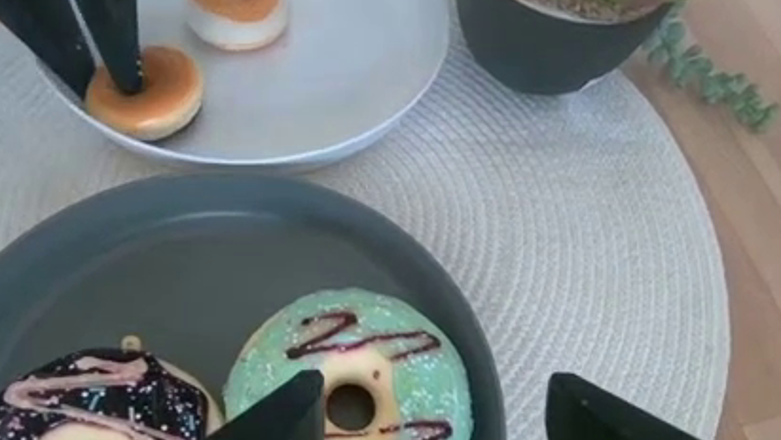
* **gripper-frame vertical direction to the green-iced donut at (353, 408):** Down
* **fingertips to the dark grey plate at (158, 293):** 16.0 centimetres
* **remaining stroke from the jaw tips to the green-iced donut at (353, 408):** 8.9 centimetres
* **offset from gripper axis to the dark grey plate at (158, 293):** 9.7 centimetres to the left, 2.2 centimetres down
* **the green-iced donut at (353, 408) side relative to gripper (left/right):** Left
